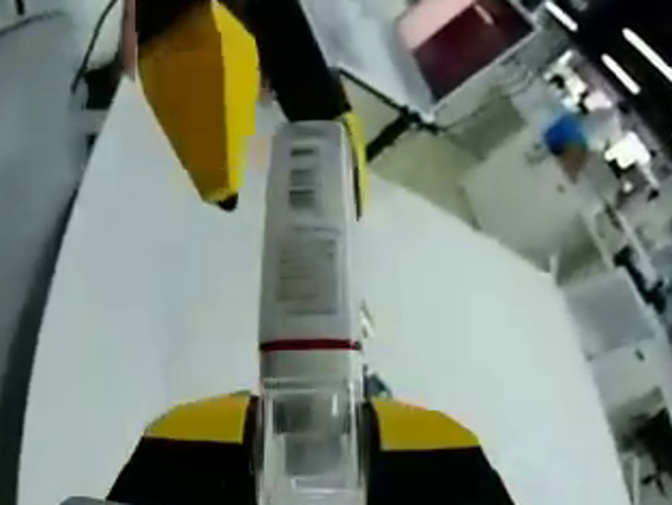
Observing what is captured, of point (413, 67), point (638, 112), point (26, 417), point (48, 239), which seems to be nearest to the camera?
point (26, 417)

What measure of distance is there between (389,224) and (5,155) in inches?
22.46

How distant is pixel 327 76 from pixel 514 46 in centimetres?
55.5

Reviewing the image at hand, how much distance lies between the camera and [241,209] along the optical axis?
0.508 meters

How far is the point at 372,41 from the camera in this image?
767 millimetres

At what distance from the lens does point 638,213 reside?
4.791m

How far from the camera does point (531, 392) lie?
0.754m

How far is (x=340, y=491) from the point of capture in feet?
0.328

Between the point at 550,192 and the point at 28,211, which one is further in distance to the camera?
the point at 550,192

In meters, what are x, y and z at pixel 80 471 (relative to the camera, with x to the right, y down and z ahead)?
(-0.170, 0.158, 0.250)

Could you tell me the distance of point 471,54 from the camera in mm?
687

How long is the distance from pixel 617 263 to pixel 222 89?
285.3 cm

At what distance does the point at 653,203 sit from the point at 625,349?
388.2 centimetres

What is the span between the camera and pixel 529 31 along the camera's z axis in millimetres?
606

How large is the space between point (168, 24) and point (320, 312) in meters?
0.090

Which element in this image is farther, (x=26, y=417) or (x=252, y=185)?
(x=252, y=185)

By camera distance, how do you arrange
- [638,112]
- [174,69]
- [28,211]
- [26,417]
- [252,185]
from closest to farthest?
1. [174,69]
2. [26,417]
3. [28,211]
4. [252,185]
5. [638,112]

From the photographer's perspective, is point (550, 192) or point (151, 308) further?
point (550, 192)

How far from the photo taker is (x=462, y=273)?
809mm

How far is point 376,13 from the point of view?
0.892 metres

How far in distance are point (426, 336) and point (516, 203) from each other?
241.9 centimetres

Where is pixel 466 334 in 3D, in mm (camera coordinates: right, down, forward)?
(210, 135, 704)

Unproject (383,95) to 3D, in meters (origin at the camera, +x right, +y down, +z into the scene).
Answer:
(0.076, -0.244, 0.679)
